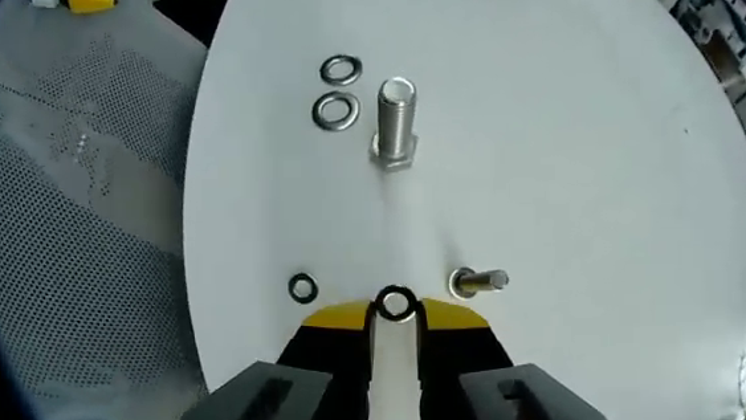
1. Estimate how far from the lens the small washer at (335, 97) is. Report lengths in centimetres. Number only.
21.4
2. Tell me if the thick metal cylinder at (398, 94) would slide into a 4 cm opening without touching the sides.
Yes.
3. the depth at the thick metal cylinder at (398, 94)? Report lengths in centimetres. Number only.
13.3
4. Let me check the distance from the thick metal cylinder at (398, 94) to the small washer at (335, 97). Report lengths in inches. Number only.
3.8
